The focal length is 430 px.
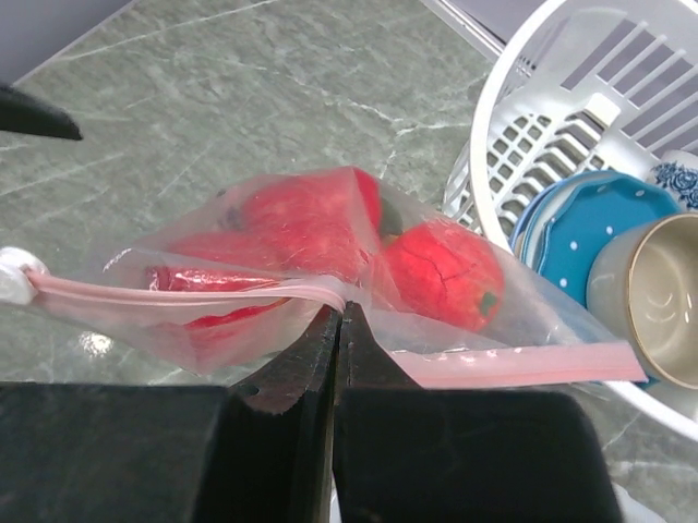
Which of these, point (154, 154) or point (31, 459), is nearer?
point (31, 459)

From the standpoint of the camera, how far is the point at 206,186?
0.446m

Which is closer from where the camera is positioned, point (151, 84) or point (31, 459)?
point (31, 459)

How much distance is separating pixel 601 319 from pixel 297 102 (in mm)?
376

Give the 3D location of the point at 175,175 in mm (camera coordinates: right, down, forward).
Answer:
(-190, -87, 444)

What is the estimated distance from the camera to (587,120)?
479 mm

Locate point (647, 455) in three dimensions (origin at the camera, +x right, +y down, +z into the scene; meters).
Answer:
(0.304, 0.207, 0.444)

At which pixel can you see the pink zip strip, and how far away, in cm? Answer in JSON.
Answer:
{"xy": [218, 298], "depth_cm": 12.8}

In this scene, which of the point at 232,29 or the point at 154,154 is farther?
the point at 232,29

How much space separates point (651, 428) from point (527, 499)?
1.786 ft

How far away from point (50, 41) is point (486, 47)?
19.80 inches

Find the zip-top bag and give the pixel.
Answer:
(273, 251)

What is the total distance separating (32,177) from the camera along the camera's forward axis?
1.394 ft

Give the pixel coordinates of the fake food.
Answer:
(436, 267)

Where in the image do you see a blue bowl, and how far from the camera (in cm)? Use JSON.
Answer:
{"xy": [589, 229], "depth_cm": 39.8}

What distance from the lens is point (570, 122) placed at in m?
0.475

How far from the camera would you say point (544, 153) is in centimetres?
46.9

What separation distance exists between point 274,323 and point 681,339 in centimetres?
41.7

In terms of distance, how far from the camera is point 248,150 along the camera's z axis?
1.512 feet

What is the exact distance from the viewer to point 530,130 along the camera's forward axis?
19.90 inches

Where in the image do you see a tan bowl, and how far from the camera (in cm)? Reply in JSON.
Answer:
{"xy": [656, 305], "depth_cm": 40.1}

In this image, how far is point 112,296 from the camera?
0.125m
